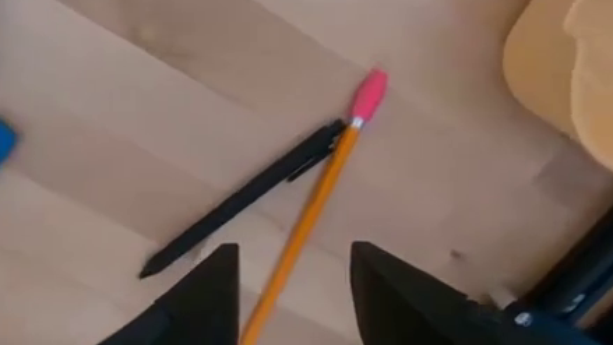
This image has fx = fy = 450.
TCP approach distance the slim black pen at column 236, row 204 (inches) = 5.2
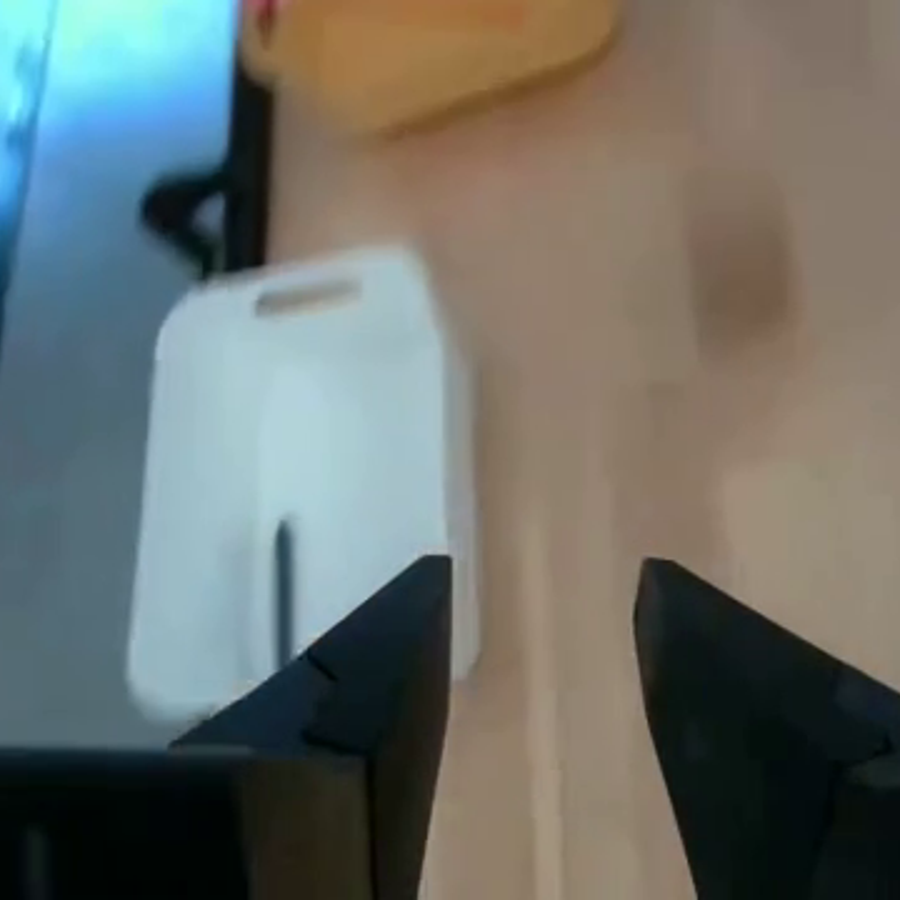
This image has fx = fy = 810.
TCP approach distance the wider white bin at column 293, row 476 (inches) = 12.1
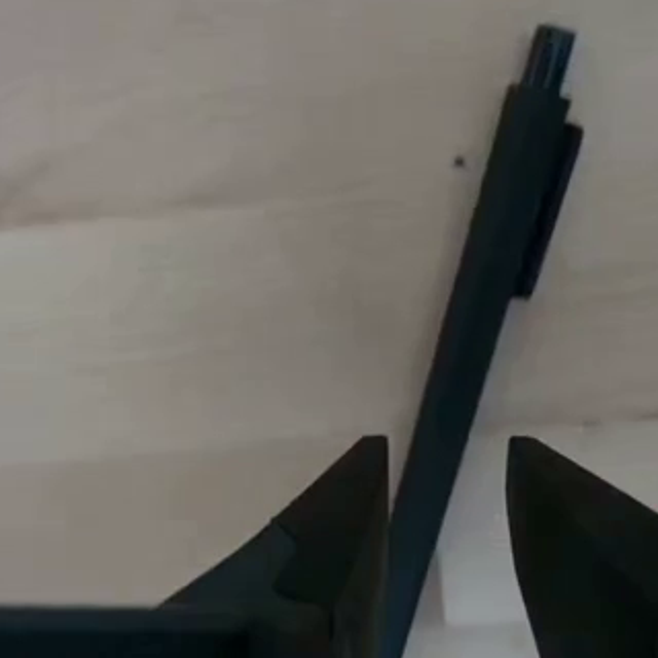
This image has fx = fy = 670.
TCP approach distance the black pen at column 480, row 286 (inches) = 0.5
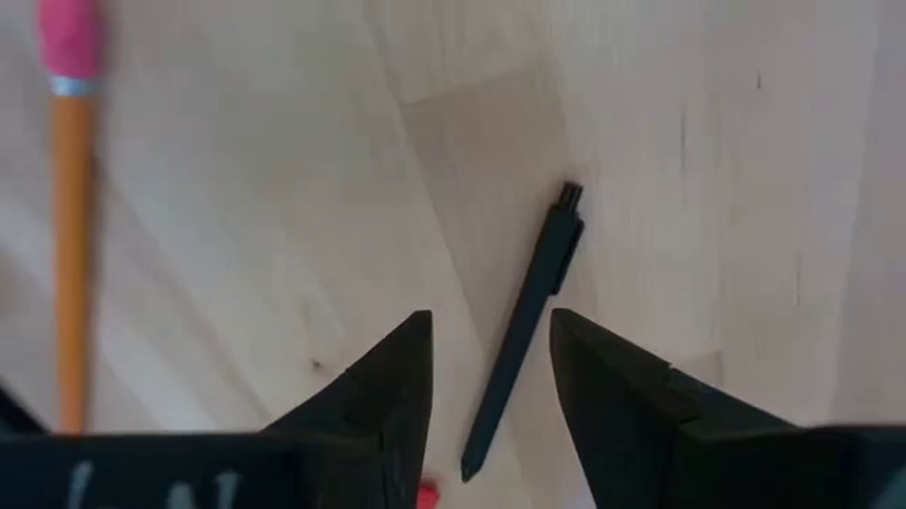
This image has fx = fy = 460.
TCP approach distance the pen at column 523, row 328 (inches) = 2.4
